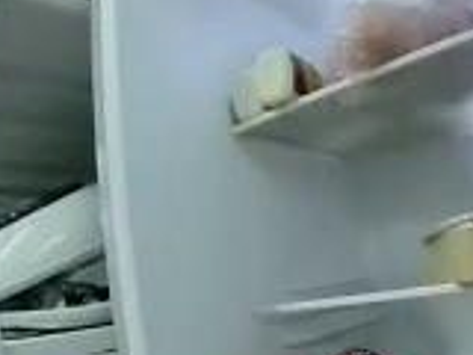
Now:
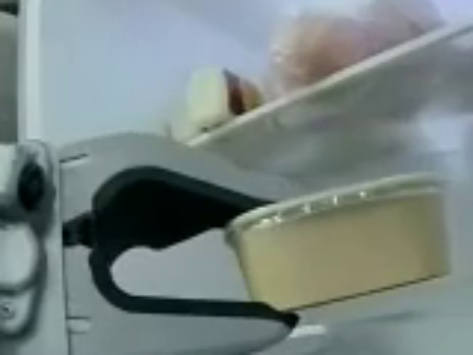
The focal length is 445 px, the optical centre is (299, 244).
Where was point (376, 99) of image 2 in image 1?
[432, 83]
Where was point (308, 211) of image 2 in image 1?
moved
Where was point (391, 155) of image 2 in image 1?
[442, 136]
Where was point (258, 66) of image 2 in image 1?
[321, 49]
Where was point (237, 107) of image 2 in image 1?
[301, 88]
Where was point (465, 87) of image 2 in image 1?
out of view
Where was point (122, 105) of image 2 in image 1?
[192, 83]
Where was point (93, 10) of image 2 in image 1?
out of view
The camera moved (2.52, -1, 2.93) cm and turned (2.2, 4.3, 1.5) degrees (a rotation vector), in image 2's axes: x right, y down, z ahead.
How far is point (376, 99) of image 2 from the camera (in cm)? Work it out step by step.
In image 1: (432, 83)
Lens distortion: too large to triangulate
Estimated depth ~ 41.5 cm
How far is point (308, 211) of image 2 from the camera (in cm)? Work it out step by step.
In image 1: it moved, so can't triangulate
Estimated depth ~ 19.3 cm
